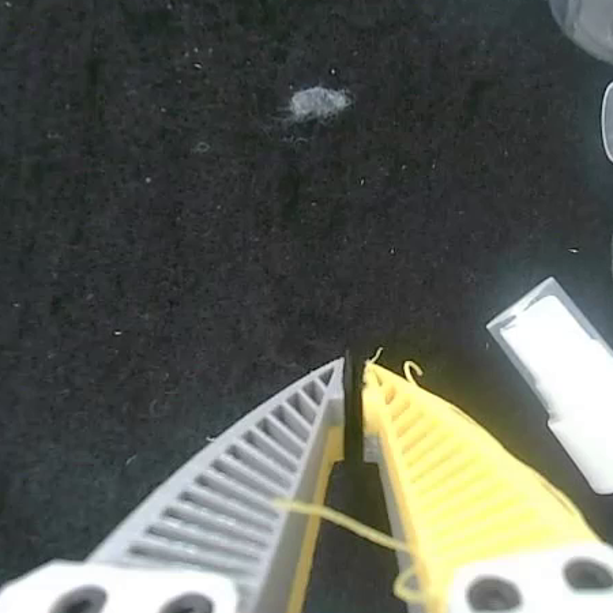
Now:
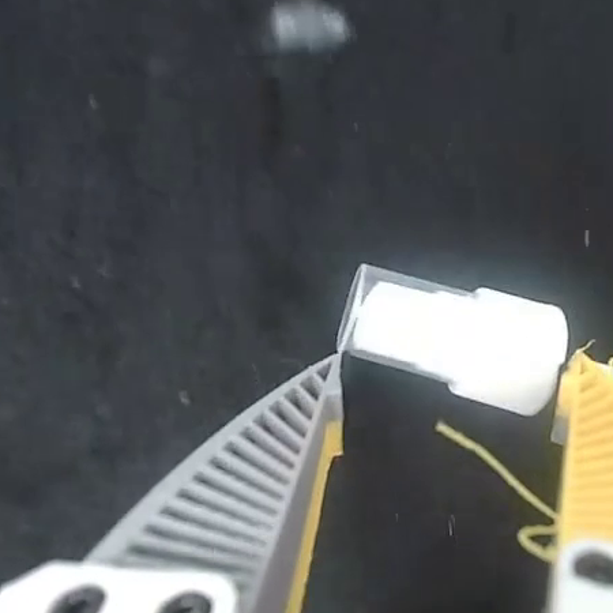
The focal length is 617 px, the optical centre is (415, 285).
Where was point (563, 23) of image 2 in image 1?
[517, 82]
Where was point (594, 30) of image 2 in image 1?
[543, 85]
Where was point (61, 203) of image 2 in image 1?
[113, 258]
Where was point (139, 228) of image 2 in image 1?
[178, 273]
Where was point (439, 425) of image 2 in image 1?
hidden
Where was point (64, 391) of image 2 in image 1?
[95, 441]
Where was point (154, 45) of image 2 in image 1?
[199, 125]
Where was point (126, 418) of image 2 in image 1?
[151, 466]
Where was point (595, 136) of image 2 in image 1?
[561, 163]
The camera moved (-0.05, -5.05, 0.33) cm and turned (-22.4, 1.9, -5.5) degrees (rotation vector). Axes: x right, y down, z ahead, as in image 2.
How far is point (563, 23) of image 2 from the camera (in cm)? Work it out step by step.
In image 1: (517, 82)
Lens distortion: small
With the camera's turn undone = (517, 82) rotated by (22.4, -1.9, 5.5) degrees = (555, -227)
Shift in y = -227 − 23 = -250 px
Pixels from centre = -227 − 285 = -512 px
Depth = (focal length × move down − pixels from centre × move ahead) ÷ shift = (617 × (-5.05) − (-512) × 0.33) ÷ (-250) = (-3115.85 − (-168.96)) ÷ (-250) = -2946.89 ÷ (-250) = 11.8 cm
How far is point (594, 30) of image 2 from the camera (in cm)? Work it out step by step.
In image 1: (543, 85)
Lens distortion: small
With the camera's turn undone = (543, 85) rotated by (22.4, -1.9, 5.5) degrees = (586, -218)
Shift in y = -218 − 30 = -248 px
Pixels from centre = -218 − 285 = -503 px
Depth = (focal length × move down − pixels from centre × move ahead) ÷ shift = (617 × (-5.05) − (-503) × 0.33) ÷ (-248) = (-3115.85 − (-165.99)) ÷ (-248) = -2949.86 ÷ (-248) = 11.9 cm
